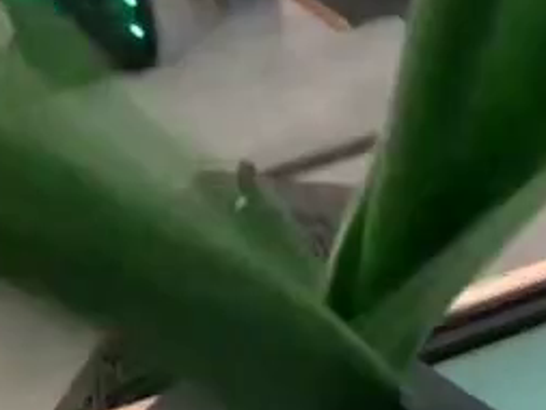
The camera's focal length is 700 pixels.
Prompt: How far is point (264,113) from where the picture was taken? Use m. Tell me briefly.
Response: In this image, the depth of point (264,113) is roughly 2.341 m.

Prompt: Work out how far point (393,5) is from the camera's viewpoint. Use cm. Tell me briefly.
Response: Looking through the camera, point (393,5) is about 285.1 cm away.

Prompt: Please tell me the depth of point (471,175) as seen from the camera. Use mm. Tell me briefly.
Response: The z-distance from the camera to point (471,175) is 79 mm.

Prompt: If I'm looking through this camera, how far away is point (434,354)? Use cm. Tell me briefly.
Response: Looking through the camera, point (434,354) is about 37.4 cm away.

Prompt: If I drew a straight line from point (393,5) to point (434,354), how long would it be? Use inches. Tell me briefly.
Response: Taking depth into account, point (393,5) and point (434,354) are 104.5 in apart.

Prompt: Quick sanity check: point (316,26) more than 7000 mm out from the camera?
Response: No.

